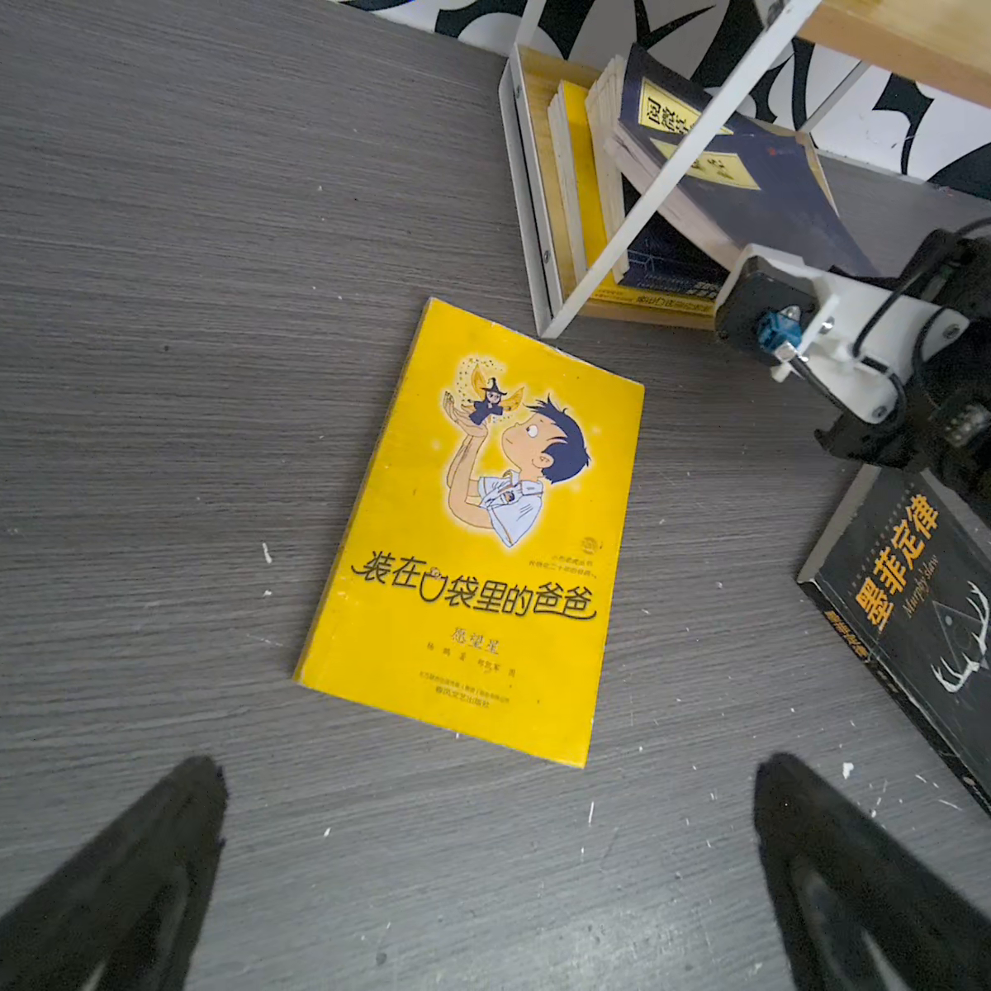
**Question:** Would it be wrong to deny that the yellow cartoon book at (462, 617) is to the left of the black book at (897, 576), from the camera's perspective?
**Answer:** Yes

**Question:** If a divider were set up midway between the yellow cartoon book at (462, 617) and the black book at (897, 576), which compartment would the black book at (897, 576) end up in, from the camera's view: right or left?
**Answer:** Right

**Question:** As the camera sees it, on which side, right or left, is the yellow label at (721, 167) free to be touched without a sideways swipe also catching the cartoon boy at (544, 442)?
**Answer:** Right

**Question:** Suppose the yellow label at (721, 167) stays put and the cartoon boy at (544, 442) is blown away from it. Would the cartoon boy at (544, 442) drift to the right in the photo?
**Answer:** No

